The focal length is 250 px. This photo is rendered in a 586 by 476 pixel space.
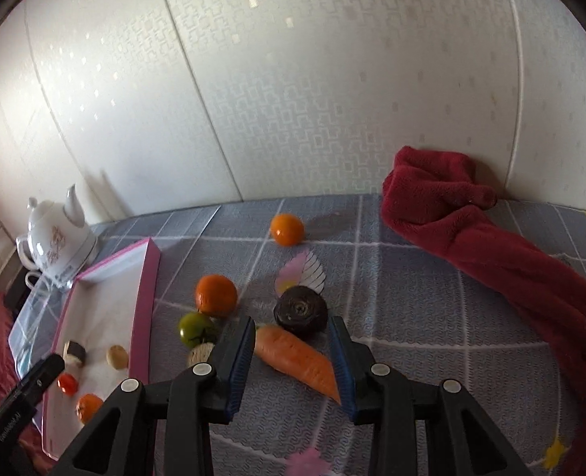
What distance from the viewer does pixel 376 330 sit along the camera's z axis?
0.574 feet

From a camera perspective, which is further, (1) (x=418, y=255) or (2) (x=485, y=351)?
(1) (x=418, y=255)

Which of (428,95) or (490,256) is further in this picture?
(428,95)

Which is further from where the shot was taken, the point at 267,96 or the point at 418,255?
the point at 267,96

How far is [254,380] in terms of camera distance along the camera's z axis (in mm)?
169

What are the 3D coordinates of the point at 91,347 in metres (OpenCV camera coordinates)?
(-0.267, 0.137, 0.219)

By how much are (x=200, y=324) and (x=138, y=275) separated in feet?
0.595

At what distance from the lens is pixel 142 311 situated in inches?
8.82

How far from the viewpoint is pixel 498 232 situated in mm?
160

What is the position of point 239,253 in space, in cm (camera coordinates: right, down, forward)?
(-6.3, 1.8, 28.2)

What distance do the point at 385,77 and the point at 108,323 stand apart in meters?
0.442

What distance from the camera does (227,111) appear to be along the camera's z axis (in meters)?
0.276

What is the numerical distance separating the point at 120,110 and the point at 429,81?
0.430 metres

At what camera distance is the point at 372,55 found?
0.194m

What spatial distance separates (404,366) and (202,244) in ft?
0.897

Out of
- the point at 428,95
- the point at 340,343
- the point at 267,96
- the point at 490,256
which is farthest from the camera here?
the point at 267,96

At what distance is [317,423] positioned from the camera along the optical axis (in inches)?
5.29

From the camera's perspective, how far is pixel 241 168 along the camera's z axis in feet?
1.101

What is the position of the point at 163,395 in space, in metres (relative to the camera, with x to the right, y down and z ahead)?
(-0.043, 0.051, 0.061)

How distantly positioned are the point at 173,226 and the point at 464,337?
408 mm

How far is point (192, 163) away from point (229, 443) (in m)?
0.357

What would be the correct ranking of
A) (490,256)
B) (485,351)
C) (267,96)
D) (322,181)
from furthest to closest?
(322,181) → (267,96) → (490,256) → (485,351)

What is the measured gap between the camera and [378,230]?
0.256 meters
